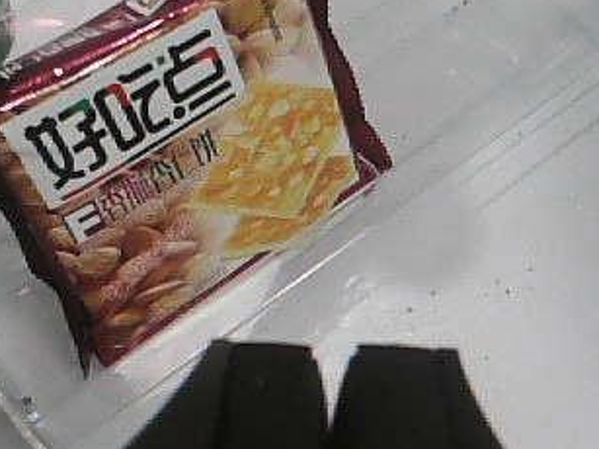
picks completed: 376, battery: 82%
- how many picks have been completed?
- 376 picks
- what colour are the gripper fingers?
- black
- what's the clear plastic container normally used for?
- it's used for holding and storing things.
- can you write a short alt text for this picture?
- a packaged snack with chinese writing lies in a clear plastic container, with dark gripper fingers at the bottom edge.
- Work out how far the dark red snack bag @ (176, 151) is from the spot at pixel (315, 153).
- 6.3 centimeters
